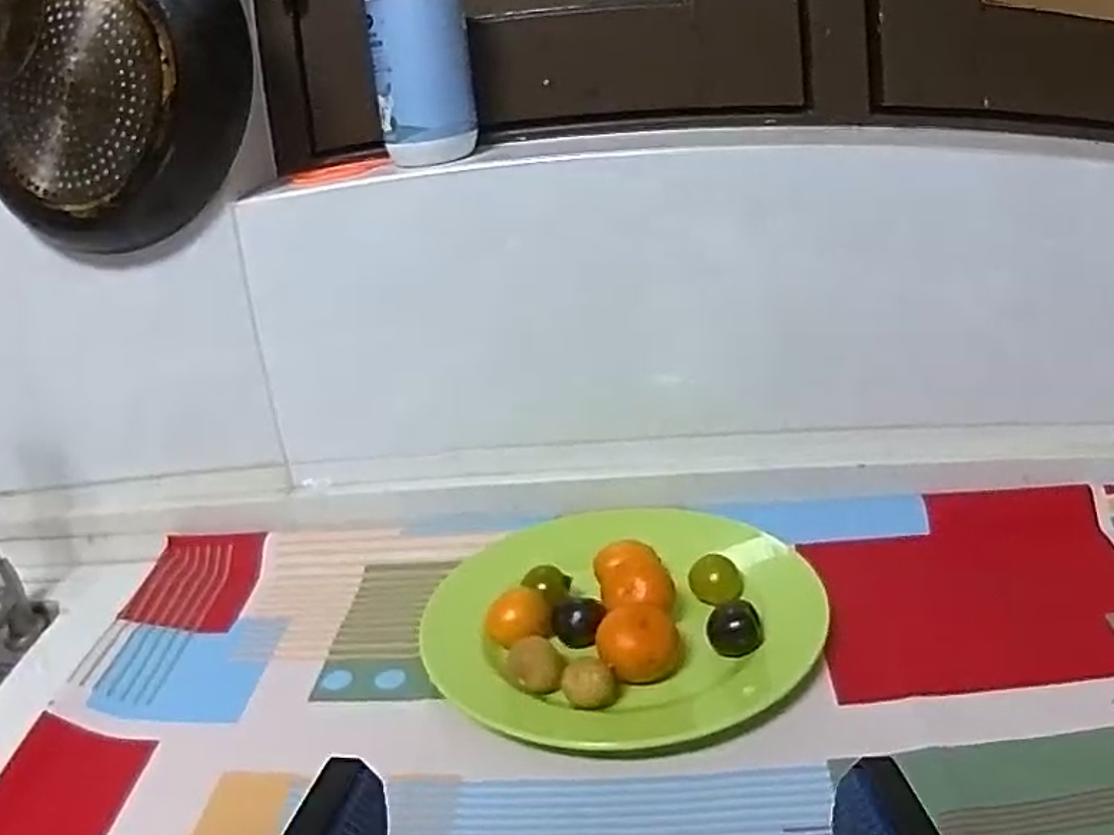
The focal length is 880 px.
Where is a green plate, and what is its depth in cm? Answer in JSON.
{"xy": [781, 652], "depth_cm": 43.1}
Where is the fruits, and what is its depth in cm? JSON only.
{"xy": [619, 625], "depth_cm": 43.0}
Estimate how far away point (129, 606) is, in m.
0.522
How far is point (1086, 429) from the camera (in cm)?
54.6
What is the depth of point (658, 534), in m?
0.544
